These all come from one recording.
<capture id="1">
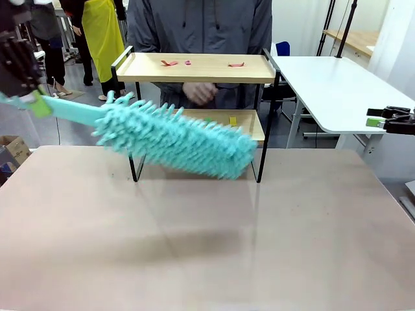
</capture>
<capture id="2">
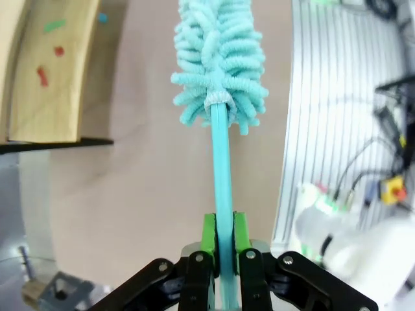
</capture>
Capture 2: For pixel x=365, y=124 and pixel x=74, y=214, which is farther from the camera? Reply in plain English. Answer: It would be pixel x=365, y=124.
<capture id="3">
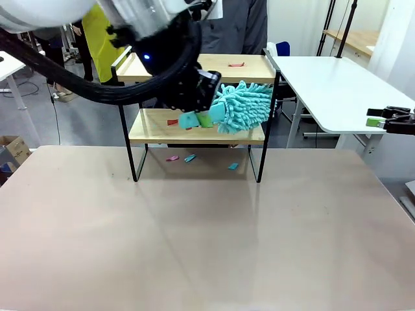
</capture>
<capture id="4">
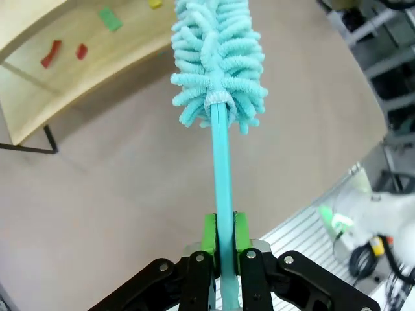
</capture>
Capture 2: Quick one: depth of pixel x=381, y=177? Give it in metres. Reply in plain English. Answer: Maybe 0.637 meters.
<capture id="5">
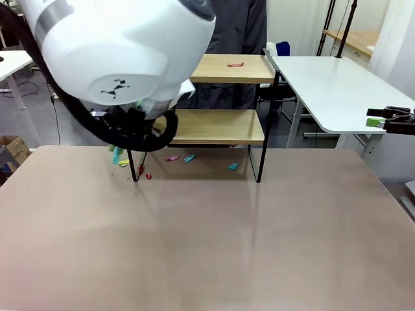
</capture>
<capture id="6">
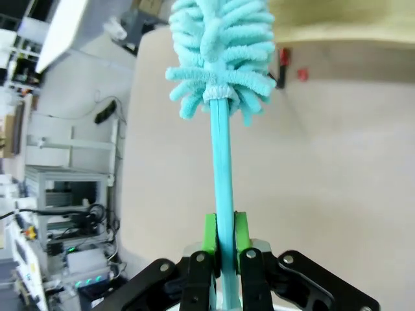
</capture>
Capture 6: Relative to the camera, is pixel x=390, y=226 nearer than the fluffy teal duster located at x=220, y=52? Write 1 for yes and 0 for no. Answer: 0
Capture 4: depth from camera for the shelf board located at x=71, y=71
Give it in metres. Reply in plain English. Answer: Its depth is about 0.297 meters.
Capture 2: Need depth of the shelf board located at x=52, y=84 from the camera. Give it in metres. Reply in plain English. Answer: Around 0.354 meters.
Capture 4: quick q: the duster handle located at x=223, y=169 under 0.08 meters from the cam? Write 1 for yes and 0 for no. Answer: 0
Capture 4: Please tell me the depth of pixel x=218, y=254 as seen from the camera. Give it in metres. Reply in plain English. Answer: Looks like 0.123 meters.
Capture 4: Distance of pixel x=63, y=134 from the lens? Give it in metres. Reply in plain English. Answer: Roughly 0.441 meters.
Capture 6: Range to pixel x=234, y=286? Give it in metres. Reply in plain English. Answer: 0.116 meters, roughly.
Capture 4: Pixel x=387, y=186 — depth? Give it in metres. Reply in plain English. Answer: Maybe 1.504 meters.
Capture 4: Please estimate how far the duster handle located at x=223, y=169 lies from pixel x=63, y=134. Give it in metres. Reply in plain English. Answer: It's about 0.455 meters.
